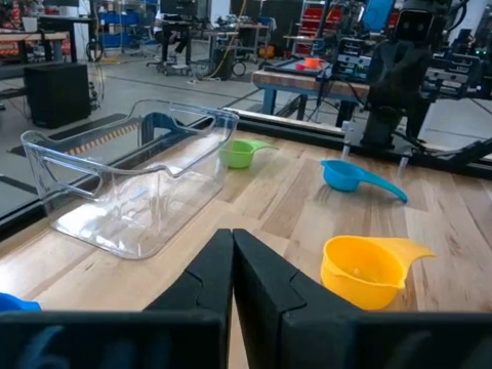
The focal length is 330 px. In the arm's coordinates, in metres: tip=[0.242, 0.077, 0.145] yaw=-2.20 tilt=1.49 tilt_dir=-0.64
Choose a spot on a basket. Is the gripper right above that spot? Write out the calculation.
Basket: at (130, 175)
Going straight down, the gripper lands: below the image
Offset right in the image ~ -0.074 m
Offset up in the image ~ 0.191 m
Image right, in the arm's axes = (cos(yaw), sin(yaw)) = (cos(-2.20), sin(-2.20)) = (-0.589, -0.808)
Image up, in the arm's axes = (-sin(yaw), cos(yaw)) = (0.808, -0.589)
Move = offset right * image right + offset up * image up = -0.074 * (-0.589, -0.808) + 0.191 * (0.808, -0.589) = (0.198, -0.053) m
Goal = tip + move = (0.242, 0.077) + (0.198, -0.053) = (0.440, 0.024) m
Length of the move = sqrt(0.198**2 + (-0.053)**2) = 0.205 m
Lined up (within 0.02 m)? 0.205 >= 0.02, so no
